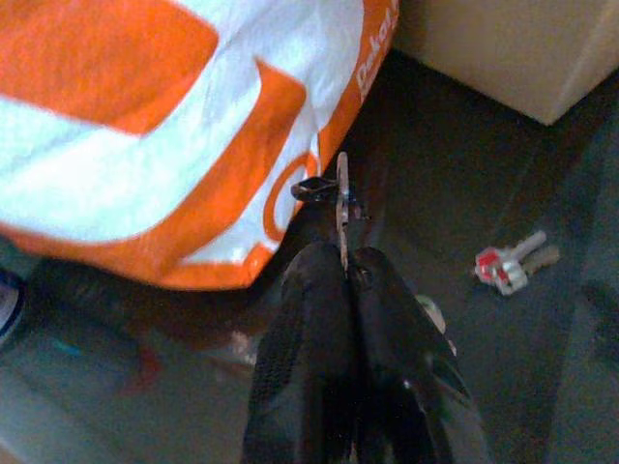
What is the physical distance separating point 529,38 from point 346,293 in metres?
0.263

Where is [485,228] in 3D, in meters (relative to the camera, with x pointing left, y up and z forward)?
(-0.109, 0.003, 0.250)

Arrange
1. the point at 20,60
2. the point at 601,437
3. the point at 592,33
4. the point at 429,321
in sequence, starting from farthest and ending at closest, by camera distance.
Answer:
1. the point at 592,33
2. the point at 601,437
3. the point at 20,60
4. the point at 429,321

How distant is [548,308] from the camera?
22.1 cm

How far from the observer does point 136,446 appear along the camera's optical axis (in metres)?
0.225

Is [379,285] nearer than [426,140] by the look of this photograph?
Yes

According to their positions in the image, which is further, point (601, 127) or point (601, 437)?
point (601, 127)

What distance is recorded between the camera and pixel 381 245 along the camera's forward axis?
25.6 cm

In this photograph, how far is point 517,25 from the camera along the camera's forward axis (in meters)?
0.254

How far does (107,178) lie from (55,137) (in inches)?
0.85

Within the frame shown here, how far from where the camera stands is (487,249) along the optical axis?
0.243 metres

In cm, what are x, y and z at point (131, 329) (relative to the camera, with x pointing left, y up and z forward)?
(12.0, -6.3, 25.7)

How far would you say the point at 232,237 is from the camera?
20.3 centimetres

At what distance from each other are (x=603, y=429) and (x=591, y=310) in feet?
0.197

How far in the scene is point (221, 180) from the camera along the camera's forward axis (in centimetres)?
17.6

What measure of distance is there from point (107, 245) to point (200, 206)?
0.041m

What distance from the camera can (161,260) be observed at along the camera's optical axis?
18.6 centimetres

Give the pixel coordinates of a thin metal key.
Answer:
[340,193]
